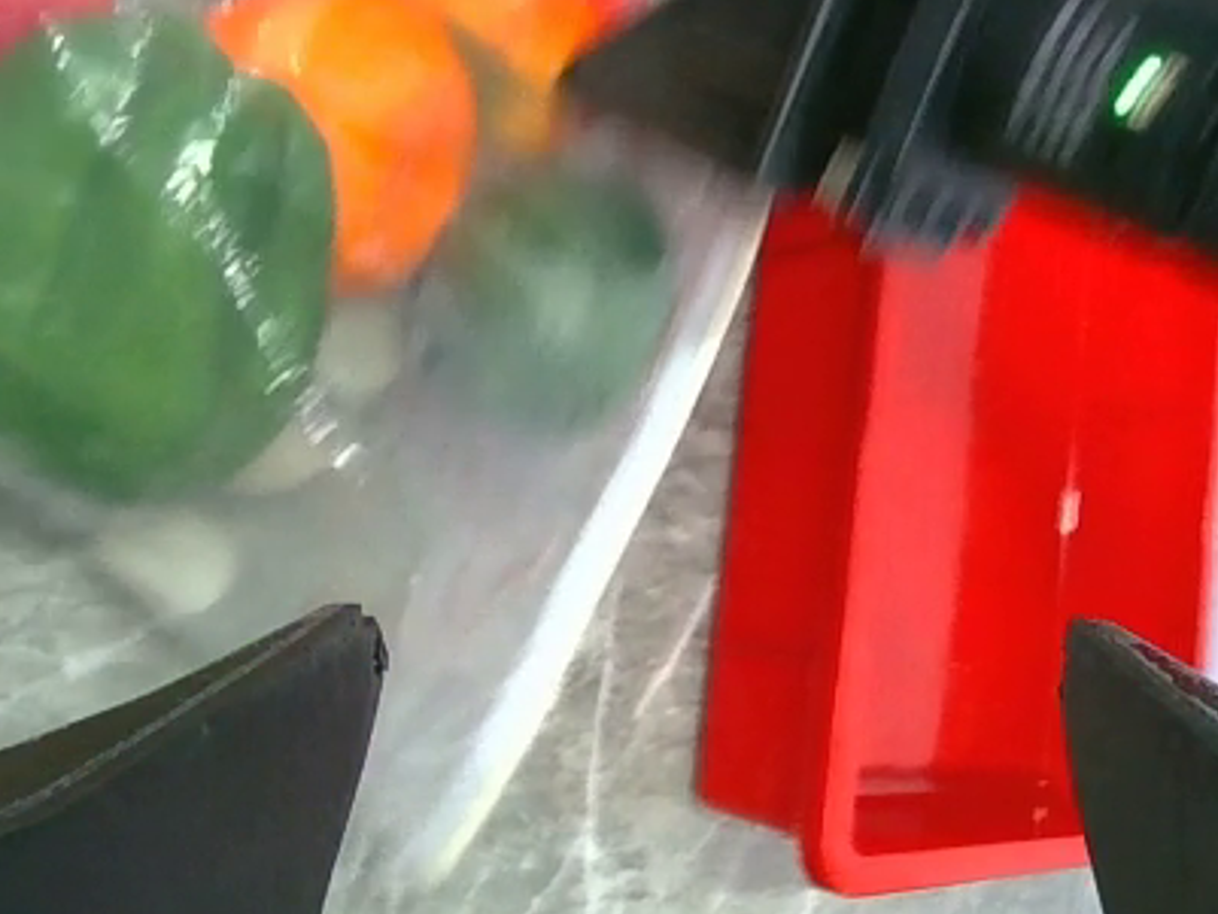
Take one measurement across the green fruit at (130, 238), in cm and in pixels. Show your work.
Real size ≈ 8.8 cm
Opposite edges: (21, 457), (222, 55)
Size in the image = √((222 - 21)² + (457 - 55)²) = 449 px
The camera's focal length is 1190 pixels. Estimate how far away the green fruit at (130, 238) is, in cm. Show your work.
Depth = focal length · real size / size in the image = 1190 · 8.8 / 449 = 23.3 cm
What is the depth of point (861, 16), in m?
0.251
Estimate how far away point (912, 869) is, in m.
0.401
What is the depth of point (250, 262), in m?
0.235
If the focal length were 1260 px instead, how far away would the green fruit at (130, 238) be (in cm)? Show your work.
Depth = focal length · real size / size in the image = 1260 · 8.8 / 449 = 24.7 cm
